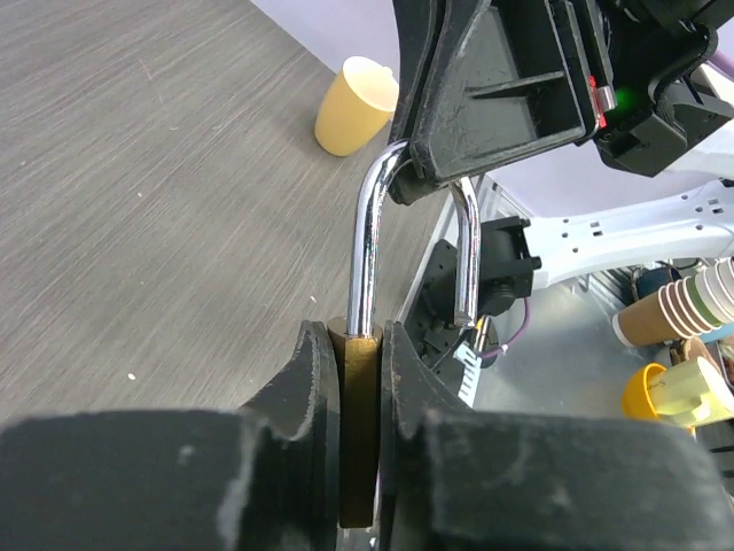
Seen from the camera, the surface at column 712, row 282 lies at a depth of 64.1 cm.
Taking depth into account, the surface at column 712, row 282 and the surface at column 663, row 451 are 77.2 cm apart.
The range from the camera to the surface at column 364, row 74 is 52.1 cm.
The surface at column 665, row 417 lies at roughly 60.4 cm from the camera.
